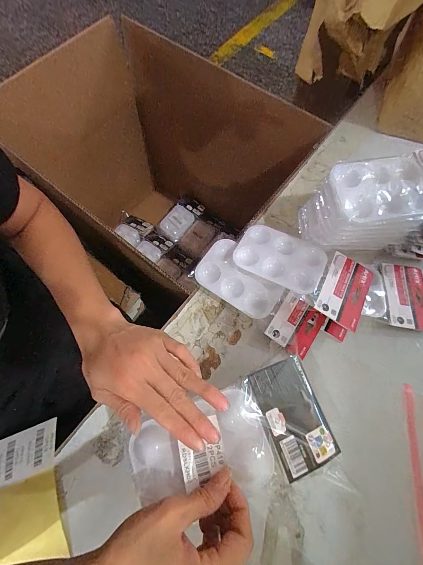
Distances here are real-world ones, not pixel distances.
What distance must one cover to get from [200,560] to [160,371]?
0.129 meters

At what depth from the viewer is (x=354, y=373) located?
37.3 centimetres

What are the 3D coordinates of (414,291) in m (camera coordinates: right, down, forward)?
(0.295, 0.013, 0.398)

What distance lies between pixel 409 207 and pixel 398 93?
0.273 m

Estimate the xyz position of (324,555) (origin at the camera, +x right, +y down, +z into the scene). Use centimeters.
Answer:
(12.7, 30.6, 30.7)

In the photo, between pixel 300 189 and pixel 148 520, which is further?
pixel 300 189

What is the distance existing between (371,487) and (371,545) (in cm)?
5.6

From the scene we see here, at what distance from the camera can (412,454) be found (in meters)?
0.339

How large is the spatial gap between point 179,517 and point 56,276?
253 millimetres

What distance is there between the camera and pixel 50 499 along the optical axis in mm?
318

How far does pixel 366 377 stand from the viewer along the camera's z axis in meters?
0.371

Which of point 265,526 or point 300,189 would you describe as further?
point 300,189

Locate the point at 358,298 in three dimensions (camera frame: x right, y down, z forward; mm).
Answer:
(203, 22, 378)

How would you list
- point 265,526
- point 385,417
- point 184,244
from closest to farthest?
point 265,526 → point 385,417 → point 184,244

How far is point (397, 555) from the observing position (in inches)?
11.99

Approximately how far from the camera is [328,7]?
528 millimetres

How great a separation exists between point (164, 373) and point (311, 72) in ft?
2.330

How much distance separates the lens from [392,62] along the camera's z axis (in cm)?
53.0

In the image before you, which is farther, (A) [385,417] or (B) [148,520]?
(A) [385,417]

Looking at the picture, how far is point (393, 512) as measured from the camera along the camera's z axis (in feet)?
1.049

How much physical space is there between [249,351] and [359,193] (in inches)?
9.60

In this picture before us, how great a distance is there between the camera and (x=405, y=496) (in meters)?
0.325

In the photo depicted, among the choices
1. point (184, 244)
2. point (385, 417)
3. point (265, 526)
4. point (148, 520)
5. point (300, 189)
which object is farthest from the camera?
point (184, 244)
